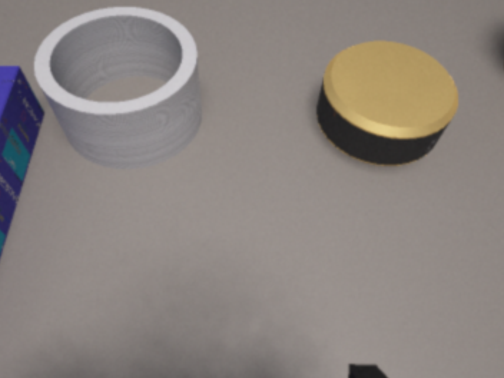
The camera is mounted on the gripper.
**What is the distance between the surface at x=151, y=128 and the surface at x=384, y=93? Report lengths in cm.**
14

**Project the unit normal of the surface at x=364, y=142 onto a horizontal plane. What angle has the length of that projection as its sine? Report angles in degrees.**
90

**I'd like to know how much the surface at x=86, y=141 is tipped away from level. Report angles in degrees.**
90

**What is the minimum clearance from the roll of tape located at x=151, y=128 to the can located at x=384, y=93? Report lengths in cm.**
8

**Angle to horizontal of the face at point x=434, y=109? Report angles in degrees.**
0

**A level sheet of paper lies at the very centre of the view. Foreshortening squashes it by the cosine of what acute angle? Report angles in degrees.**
35

